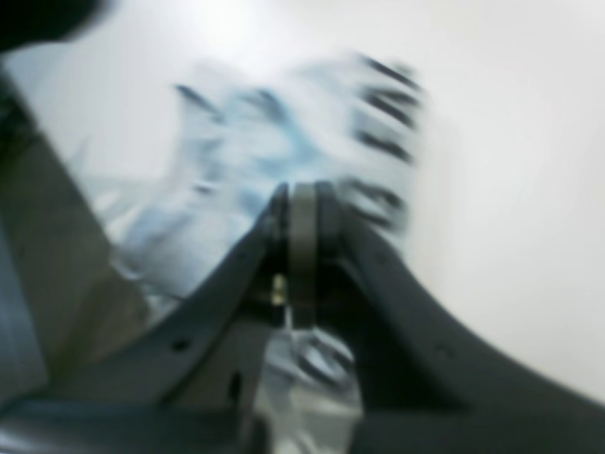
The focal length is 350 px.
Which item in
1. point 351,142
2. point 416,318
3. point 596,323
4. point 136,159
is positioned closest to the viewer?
point 416,318

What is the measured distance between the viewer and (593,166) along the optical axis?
18.1 cm

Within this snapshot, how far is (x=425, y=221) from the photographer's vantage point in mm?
212

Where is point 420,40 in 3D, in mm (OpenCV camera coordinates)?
(83, -131, 240)

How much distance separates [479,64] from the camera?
0.219 meters

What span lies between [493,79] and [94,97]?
40.8 cm

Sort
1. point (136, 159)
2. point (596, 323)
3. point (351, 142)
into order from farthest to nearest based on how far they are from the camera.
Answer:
point (136, 159) → point (351, 142) → point (596, 323)

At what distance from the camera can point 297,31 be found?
291mm

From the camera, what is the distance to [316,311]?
0.097 m

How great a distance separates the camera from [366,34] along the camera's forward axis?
0.857 ft

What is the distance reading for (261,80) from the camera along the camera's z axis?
295 mm

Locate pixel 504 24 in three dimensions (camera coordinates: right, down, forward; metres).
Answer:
(0.129, -0.130, 0.217)

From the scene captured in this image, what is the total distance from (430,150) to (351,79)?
8.4 cm

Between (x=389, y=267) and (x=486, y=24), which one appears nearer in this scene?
(x=389, y=267)

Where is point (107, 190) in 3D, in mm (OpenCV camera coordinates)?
(-193, -36, 345)

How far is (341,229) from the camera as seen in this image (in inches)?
3.64

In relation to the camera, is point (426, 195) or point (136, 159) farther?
point (136, 159)

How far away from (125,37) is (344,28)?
0.279 m

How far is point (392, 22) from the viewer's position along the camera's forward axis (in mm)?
253

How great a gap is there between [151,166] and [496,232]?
0.290 metres

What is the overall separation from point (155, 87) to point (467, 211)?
32.2 cm

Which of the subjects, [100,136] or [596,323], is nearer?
[596,323]

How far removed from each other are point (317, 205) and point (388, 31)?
21.5 centimetres
